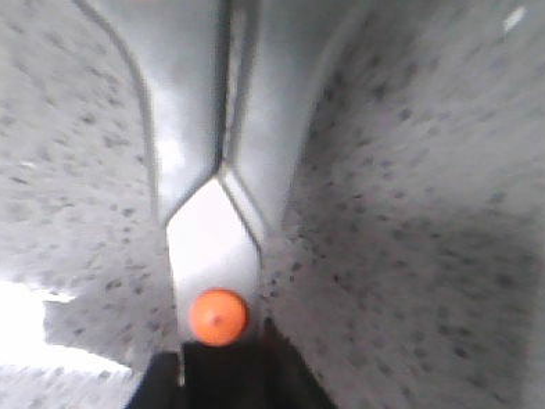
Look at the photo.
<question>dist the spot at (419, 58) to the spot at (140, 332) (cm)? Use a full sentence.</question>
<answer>The straight-line distance between the spot at (419, 58) and the spot at (140, 332) is 10.1 cm.</answer>
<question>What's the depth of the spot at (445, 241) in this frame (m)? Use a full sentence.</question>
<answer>The range from the camera to the spot at (445, 241) is 0.184 m.</answer>
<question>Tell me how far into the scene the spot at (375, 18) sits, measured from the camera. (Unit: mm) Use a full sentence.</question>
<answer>From the lens, the spot at (375, 18) is about 177 mm away.</answer>
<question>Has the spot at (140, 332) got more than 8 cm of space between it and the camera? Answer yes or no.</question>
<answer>yes</answer>
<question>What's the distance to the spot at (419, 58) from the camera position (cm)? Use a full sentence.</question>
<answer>The distance between the lens and the spot at (419, 58) is 18.0 cm.</answer>
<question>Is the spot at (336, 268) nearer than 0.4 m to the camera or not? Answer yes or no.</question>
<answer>yes</answer>
